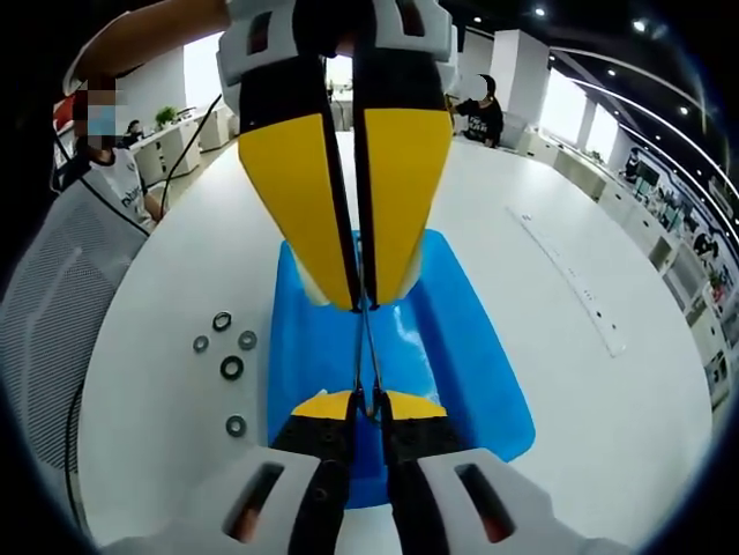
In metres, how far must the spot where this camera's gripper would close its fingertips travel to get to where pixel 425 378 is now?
0.044

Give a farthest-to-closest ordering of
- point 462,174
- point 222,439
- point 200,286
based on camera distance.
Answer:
point 462,174, point 200,286, point 222,439

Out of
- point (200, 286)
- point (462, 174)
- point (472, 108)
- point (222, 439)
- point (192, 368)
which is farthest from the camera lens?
point (472, 108)

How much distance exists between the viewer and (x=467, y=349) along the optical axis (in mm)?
143

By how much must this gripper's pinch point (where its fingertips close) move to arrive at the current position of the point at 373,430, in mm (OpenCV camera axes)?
(-3, 27, 3)

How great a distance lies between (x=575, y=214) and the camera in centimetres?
40.8

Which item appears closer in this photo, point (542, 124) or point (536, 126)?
point (536, 126)

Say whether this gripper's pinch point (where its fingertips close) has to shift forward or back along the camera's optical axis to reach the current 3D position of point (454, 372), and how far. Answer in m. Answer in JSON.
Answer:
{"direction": "forward", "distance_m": 0.028}

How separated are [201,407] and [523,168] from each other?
864 mm

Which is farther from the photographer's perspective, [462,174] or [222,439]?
[462,174]

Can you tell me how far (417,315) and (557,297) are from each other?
0.178 metres

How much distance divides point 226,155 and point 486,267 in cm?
63.0

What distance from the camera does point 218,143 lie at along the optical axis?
9.594 ft

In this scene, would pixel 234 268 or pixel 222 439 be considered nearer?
pixel 222 439

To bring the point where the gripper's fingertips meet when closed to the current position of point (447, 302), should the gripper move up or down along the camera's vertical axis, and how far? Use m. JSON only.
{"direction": "up", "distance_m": 0.048}

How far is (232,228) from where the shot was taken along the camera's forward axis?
0.858 feet

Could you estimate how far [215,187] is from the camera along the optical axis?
1.133 feet

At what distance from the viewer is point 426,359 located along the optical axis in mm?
166

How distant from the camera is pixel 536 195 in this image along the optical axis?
42.7 centimetres

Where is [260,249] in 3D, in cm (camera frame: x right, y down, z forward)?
(-11.7, -3.6, 23.7)

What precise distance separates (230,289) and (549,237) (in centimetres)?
43.0

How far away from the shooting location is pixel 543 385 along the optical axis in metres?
0.151

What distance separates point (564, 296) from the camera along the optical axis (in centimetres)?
22.3

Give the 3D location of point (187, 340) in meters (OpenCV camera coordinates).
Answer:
(-0.152, 0.047, 0.156)

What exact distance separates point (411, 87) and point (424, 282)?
171mm

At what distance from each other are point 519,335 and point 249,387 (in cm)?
21.9

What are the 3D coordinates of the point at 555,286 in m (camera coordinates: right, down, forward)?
(0.221, 0.004, 0.233)
